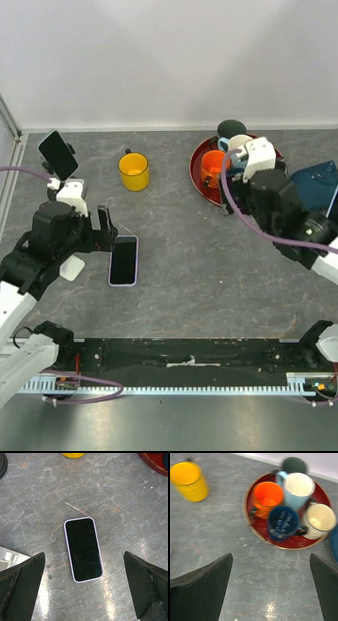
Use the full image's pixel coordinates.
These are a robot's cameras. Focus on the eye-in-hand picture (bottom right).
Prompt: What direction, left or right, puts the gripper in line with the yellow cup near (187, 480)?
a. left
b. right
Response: a

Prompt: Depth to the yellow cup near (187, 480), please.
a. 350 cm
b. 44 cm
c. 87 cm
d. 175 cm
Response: b

